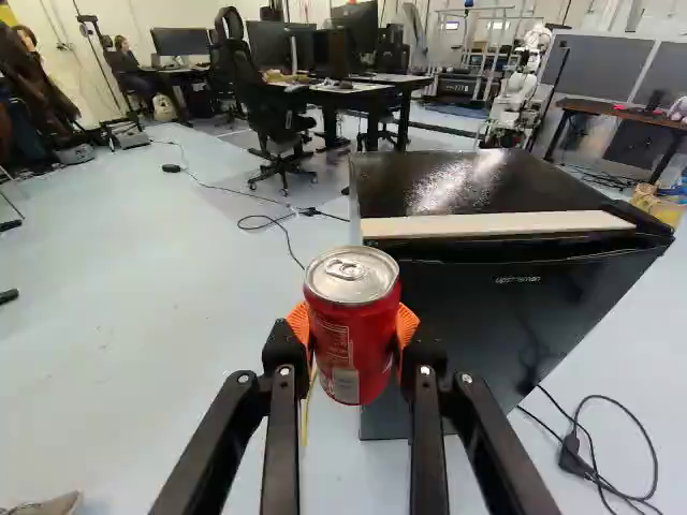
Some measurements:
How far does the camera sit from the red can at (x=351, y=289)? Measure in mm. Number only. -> 136
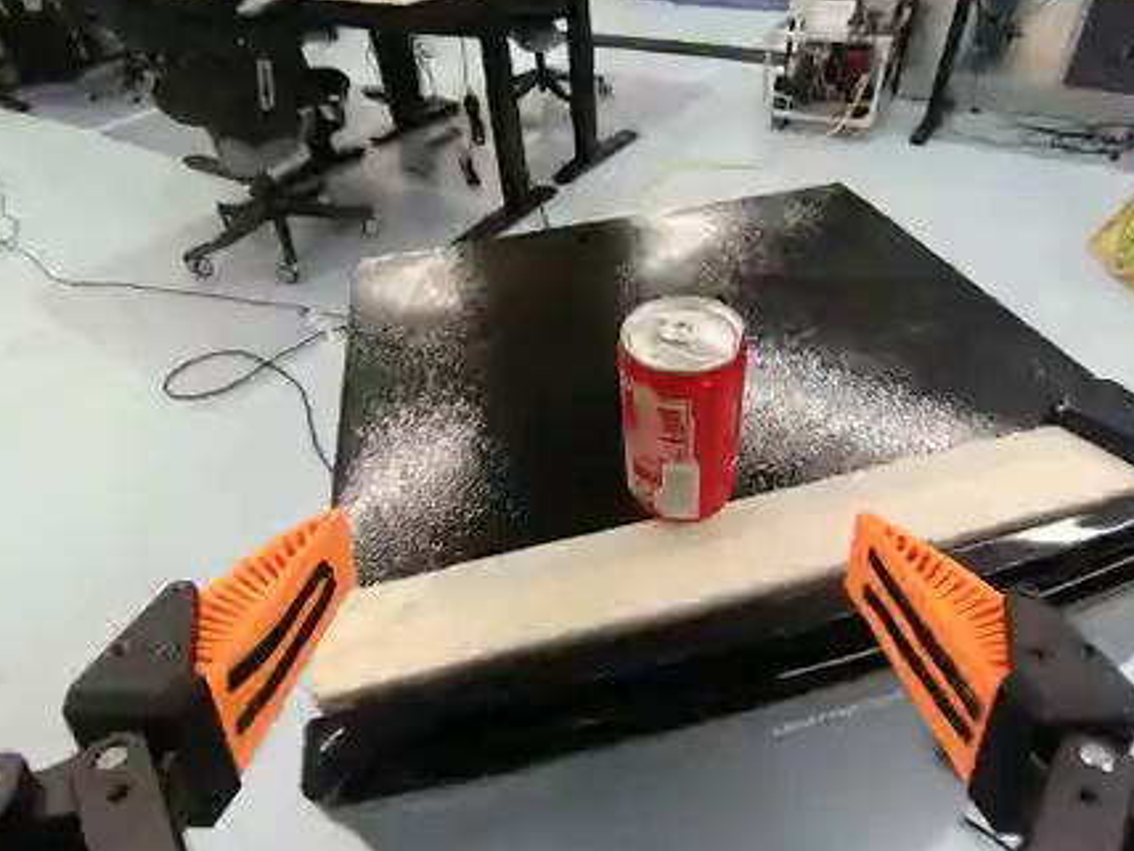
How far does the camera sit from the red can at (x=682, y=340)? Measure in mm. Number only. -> 276
